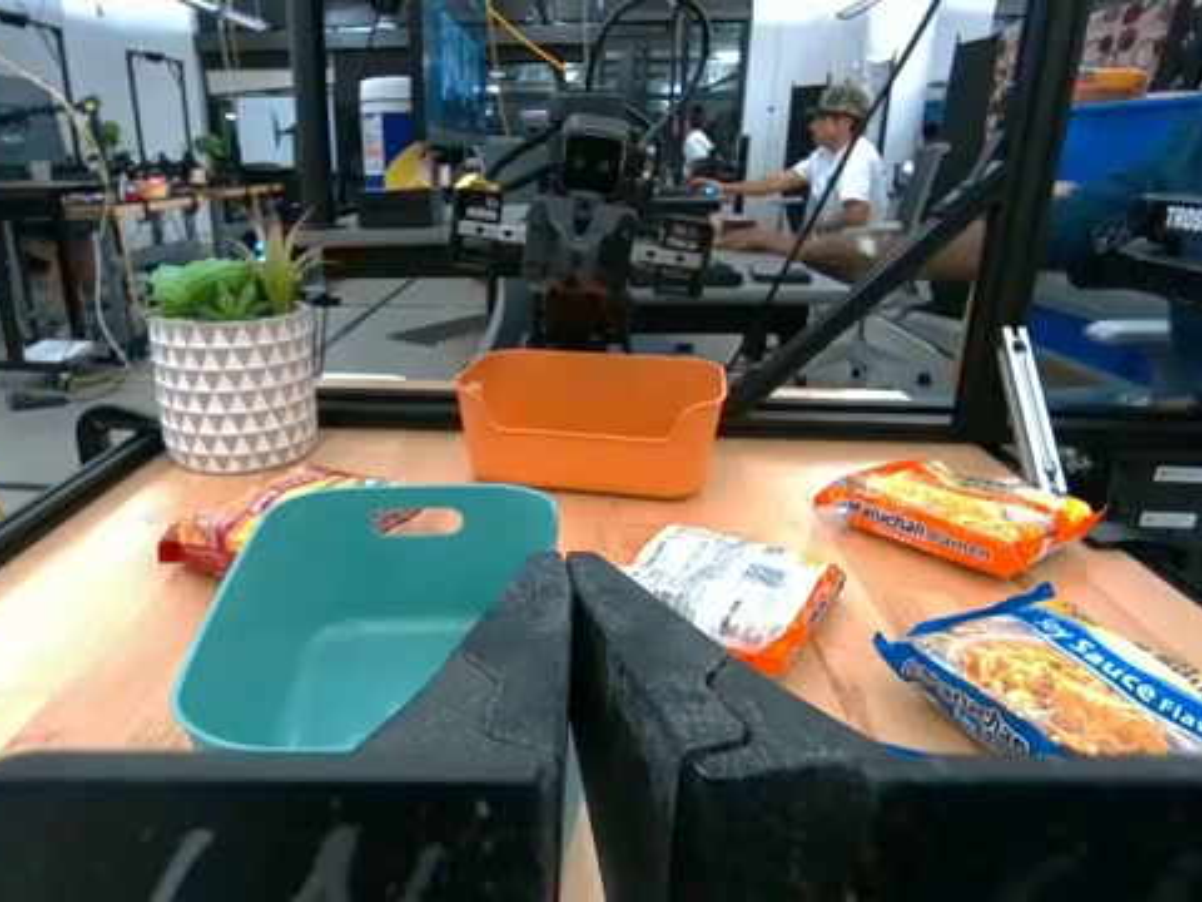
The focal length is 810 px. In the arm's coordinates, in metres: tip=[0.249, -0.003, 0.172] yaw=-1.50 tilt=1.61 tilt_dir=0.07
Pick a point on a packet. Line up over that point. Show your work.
Packet: at (749, 590)
Spot straight below the gripper: below the picture
Gap right in the picture: about 0.121 m
Gap up in the picture: about 0.280 m
Picture right, in the arm's axes = (cos(yaw), sin(yaw)) = (cos(-1.50), sin(-1.50)) = (0.071, -0.997)
Picture up, in the arm's axes = (-sin(yaw), cos(yaw)) = (0.997, 0.071)
Move = gap right * picture right + gap up * picture up = 0.121 * (0.071, -0.997) + 0.280 * (0.997, 0.071) = (0.288, -0.101) m
Target = tip + move = (0.249, -0.003) + (0.288, -0.101) = (0.537, -0.104) m
Distance to move = sqrt(0.288^2 + (-0.101)^2) = 0.305 m
Lined up to begin with (within 0.02 m)? 0.305 >= 0.02, so no
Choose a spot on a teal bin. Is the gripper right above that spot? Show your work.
Teal bin: at (349, 605)
Spot straight below the gripper: below the picture
Gap right in the picture: about -0.089 m
Gap up in the picture: about 0.296 m
Picture right, in the arm's axes = (cos(yaw), sin(yaw)) = (cos(-1.50), sin(-1.50)) = (0.071, -0.997)
Picture up, in the arm's axes = (-sin(yaw), cos(yaw)) = (0.997, 0.071)
Move = gap right * picture right + gap up * picture up = -0.089 * (0.071, -0.997) + 0.296 * (0.997, 0.071) = (0.289, 0.110) m
Target = tip + move = (0.249, -0.003) + (0.289, 0.110) = (0.538, 0.107) m
Distance to move = sqrt(0.289^2 + 0.110^2) = 0.309 m
Lined up (within 0.02 m)? 0.309 >= 0.02, so no
